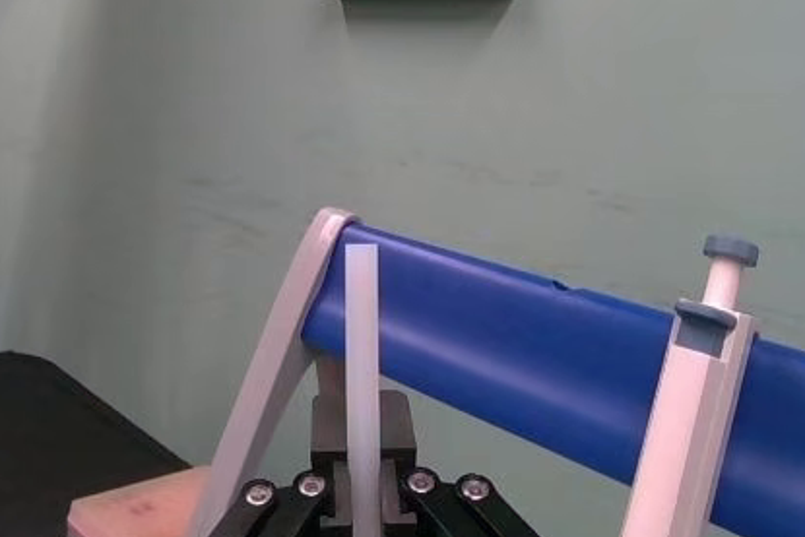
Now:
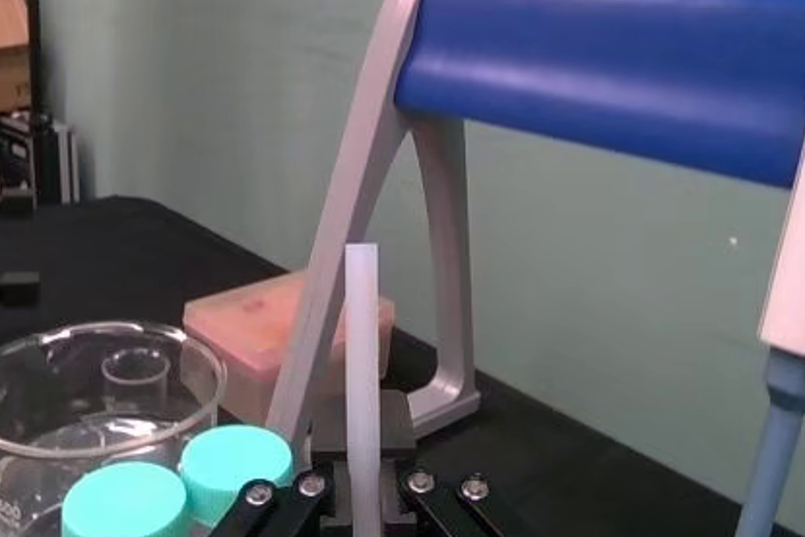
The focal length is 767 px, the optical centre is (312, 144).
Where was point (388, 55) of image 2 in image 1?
[302, 292]
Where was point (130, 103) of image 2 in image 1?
[37, 241]
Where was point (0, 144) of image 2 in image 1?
out of view
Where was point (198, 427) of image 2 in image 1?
out of view
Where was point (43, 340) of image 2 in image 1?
out of view
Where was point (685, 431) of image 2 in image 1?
out of view
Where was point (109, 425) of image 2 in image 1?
out of view
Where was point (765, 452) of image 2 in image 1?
out of view
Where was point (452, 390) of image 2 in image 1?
out of view
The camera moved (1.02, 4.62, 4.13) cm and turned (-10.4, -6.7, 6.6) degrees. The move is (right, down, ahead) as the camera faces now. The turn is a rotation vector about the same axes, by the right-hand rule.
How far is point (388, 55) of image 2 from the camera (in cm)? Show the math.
Same point in image 1: (302, 292)
Lens distortion: small
Corrected for the turn = (302, 292) rotated by (10.4, 6.7, -6.6) degrees = (400, 147)
Disparity in y = 147 − 55 = 92 px
Pixels from centre = 147 − 144 = 3 px
Depth = (focal length × move down − pixels from centre × move ahead) / disparity = (767 × 4.62 − 3 × 4.13) / 92 = (3543.54 − 12.39) / 92 = 3531.15 / 92 = 38.4 cm
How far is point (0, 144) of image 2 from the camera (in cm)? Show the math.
Same point in image 1: out of view, so can't triangulate
Estimated depth ≈ 177.4 cm
